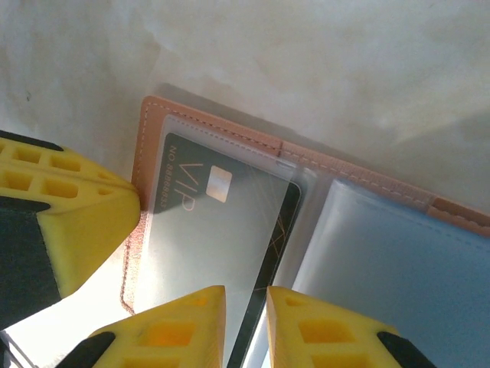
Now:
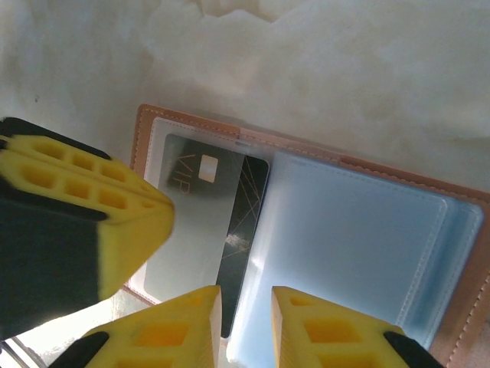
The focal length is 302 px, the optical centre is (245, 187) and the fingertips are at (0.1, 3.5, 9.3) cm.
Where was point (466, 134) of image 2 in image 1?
out of view
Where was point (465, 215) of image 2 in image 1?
out of view
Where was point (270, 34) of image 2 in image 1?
[319, 14]
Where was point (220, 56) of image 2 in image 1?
[246, 44]
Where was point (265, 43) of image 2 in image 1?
[311, 25]
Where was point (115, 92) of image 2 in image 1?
[115, 89]
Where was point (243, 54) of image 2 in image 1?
[280, 41]
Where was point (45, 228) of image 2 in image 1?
out of view
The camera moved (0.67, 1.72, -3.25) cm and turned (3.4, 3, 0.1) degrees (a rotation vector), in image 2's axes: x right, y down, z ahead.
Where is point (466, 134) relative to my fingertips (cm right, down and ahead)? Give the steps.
In image 1: out of view, so can't triangulate
Depth by eye ≈ 9.6 cm
Right of the camera = (x - centre x) × depth / focal length = (466 - 245) × 9.6 / 302 = 7.0 cm
Down from the camera = (y - centre y) × depth / focal length = (134 - 187) × 9.6 / 302 = -1.7 cm
Offset = (right, down, depth) - fingertips = (7.0, -1.7, 9.6) - (0.1, 3.5, 9.3) = (6.9, -5.2, 0.3) cm
If I closed now, would that point be between the fingertips? no
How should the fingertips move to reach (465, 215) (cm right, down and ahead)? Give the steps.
In image 1: out of view, so can't triangulate
Depth by eye ≈ 9.2 cm
Right of the camera = (x - centre x) × depth / focal length = (465 - 245) × 9.2 / 302 = 6.7 cm
Down from the camera = (y - centre y) × depth / focal length = (215 - 187) × 9.2 / 302 = 0.9 cm
Offset = (right, down, depth) - fingertips = (6.7, 0.9, 9.2) - (0.1, 3.5, 9.3) = (6.6, -2.6, -0.1) cm
If I closed now, would that point be between the fingertips? no
